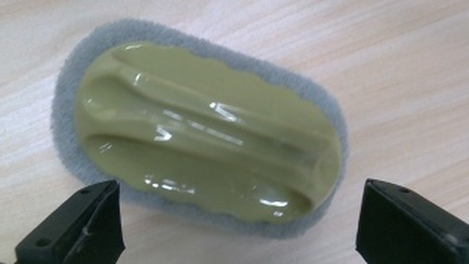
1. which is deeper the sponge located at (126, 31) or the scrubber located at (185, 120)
sponge
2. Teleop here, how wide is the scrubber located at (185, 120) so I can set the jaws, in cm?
8.8
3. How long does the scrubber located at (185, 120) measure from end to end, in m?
0.142
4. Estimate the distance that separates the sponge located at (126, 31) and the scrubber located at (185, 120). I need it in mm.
60
